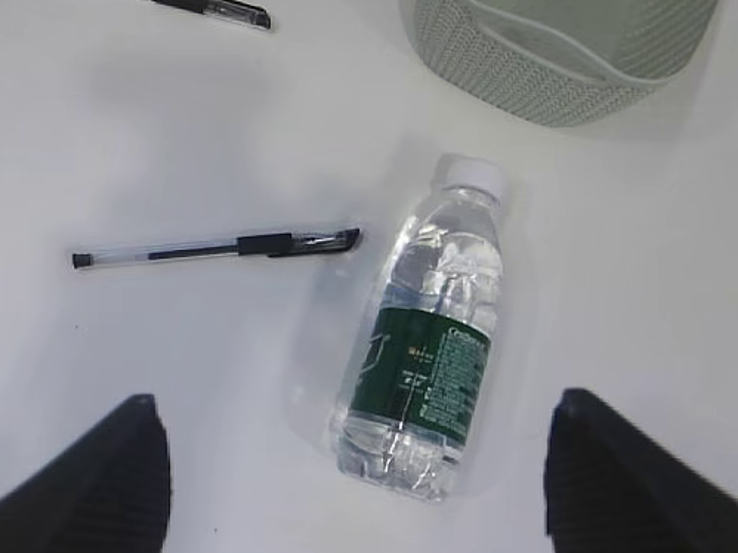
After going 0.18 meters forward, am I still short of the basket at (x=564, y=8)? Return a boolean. true
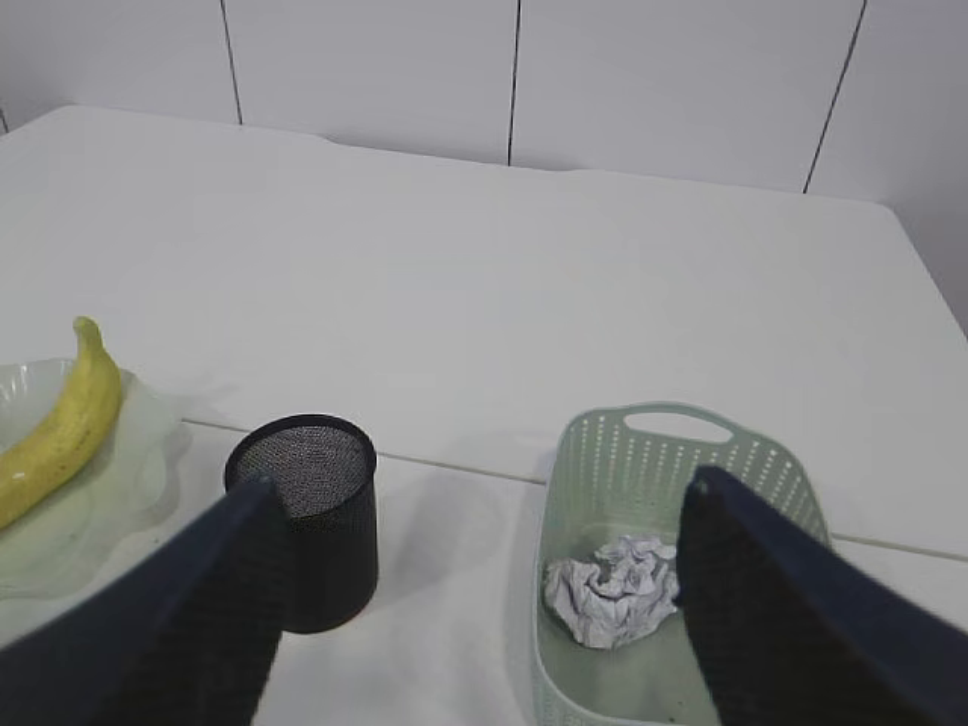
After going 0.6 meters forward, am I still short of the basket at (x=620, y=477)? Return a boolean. false
